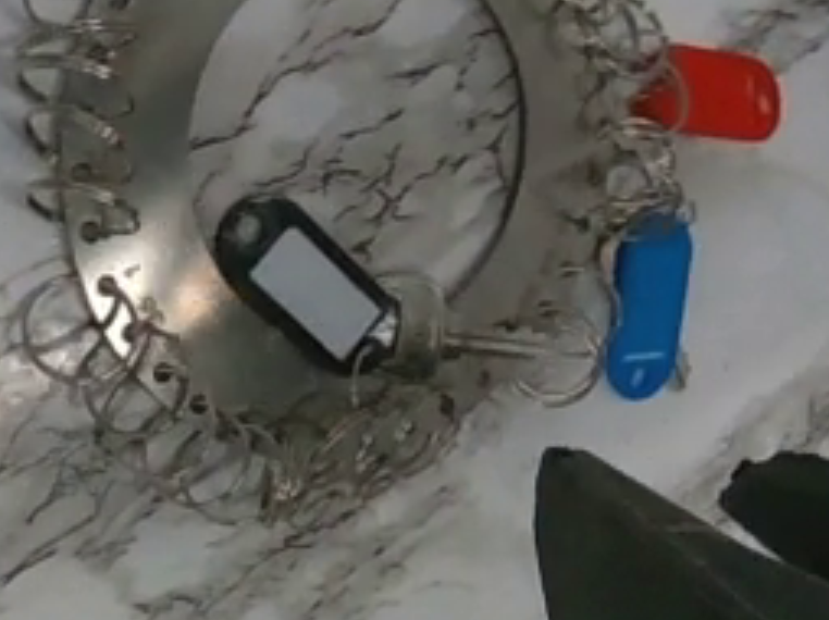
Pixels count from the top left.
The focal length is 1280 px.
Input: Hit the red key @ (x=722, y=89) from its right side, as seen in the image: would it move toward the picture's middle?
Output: yes
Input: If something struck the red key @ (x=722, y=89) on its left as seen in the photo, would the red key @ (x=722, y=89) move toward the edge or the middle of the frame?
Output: the edge
